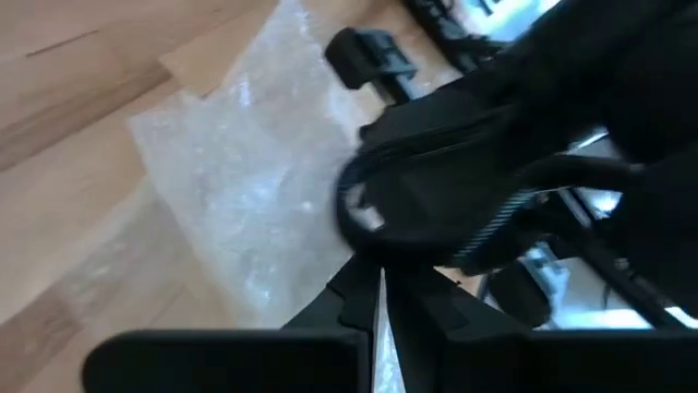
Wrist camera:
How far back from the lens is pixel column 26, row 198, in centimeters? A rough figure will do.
around 21 cm

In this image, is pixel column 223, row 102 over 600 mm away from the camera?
no

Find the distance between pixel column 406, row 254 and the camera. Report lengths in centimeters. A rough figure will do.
around 9 cm

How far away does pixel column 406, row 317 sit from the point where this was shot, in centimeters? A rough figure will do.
around 8 cm

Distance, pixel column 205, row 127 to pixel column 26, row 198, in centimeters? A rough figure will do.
around 13 cm

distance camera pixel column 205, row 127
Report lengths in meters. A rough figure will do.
around 0.29 m

